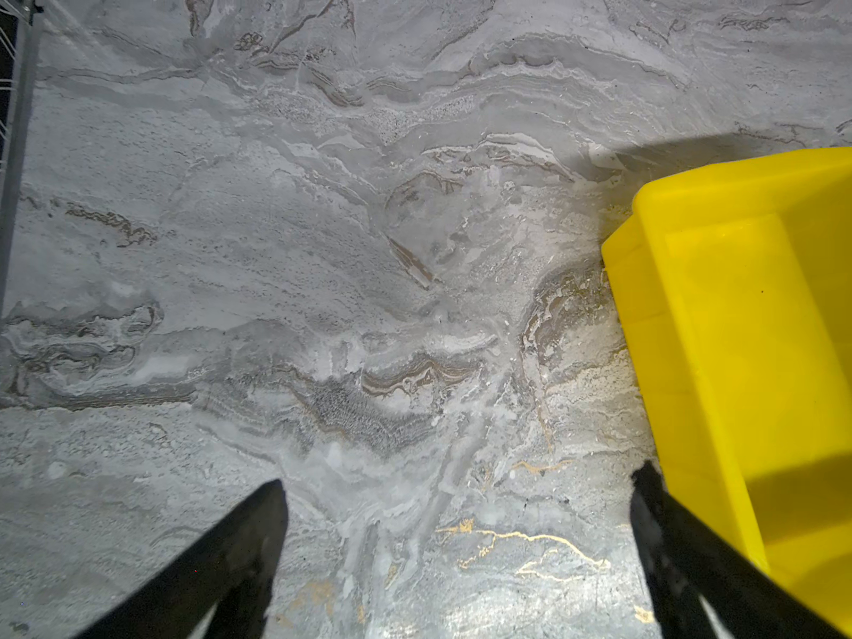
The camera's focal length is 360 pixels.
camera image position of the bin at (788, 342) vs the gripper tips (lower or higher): higher
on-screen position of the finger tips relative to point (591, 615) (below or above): above
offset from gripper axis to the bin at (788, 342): right: 25.2 cm, down: 6.0 cm
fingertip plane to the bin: 17.4 cm
